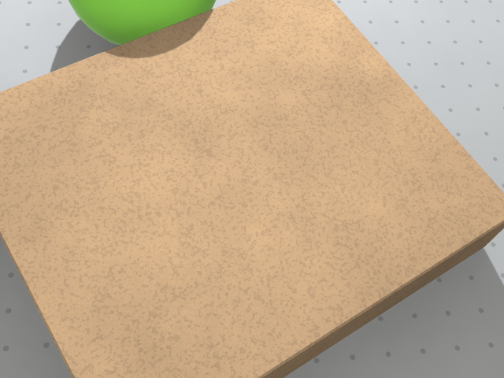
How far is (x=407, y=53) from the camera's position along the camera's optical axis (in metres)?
0.35

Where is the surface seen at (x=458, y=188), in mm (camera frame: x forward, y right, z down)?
(267, 85, 0)

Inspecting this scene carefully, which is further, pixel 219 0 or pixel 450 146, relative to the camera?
pixel 219 0

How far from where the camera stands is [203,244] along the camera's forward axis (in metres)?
0.24

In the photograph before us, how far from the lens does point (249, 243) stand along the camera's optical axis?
0.801 ft

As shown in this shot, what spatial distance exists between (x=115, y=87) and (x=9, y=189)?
6.2cm

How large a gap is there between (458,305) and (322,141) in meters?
0.09

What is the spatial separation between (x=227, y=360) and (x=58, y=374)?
7.2 cm

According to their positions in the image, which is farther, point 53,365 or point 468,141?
point 468,141

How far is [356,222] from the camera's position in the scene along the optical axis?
25.4 cm

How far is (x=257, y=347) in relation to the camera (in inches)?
8.86

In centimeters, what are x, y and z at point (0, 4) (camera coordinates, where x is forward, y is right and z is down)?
(33.5, -13.1, -9.6)

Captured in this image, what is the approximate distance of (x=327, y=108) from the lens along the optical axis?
28.0 cm

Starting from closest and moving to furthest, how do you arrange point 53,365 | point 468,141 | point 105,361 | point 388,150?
point 105,361 → point 53,365 → point 388,150 → point 468,141

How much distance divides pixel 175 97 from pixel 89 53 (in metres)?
0.08

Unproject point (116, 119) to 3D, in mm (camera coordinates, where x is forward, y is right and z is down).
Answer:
(265, -56, -29)

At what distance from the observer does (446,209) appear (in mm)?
261

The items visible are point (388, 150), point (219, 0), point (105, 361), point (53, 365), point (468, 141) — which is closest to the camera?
point (105, 361)

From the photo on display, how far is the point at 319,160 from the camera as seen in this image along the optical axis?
26.6 centimetres

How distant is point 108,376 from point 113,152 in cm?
8.8

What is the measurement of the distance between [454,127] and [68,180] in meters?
0.19

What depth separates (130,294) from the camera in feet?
0.75
